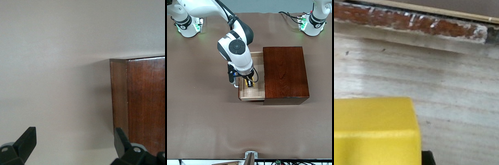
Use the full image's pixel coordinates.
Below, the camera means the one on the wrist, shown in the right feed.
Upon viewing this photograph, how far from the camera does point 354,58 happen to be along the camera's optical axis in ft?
0.712

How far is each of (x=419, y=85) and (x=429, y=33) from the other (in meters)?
0.082

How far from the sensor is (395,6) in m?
0.170

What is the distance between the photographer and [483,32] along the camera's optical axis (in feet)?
0.479

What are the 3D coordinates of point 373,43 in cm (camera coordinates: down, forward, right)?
(-2.7, 21.4, -3.0)

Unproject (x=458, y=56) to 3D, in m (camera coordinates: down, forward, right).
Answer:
(-0.018, 0.218, 0.028)

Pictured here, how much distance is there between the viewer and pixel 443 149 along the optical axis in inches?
9.33

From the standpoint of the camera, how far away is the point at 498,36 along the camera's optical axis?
0.161 metres

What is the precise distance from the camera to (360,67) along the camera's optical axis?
21.9 cm

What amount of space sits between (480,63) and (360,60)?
0.082 metres

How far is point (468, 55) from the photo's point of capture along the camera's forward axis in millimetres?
218

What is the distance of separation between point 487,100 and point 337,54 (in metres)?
0.109

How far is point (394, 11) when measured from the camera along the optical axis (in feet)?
0.467

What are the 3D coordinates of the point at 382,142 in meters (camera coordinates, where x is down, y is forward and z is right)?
(0.023, 0.126, -0.013)

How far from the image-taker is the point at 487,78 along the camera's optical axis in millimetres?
223

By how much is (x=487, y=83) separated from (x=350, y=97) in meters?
0.096
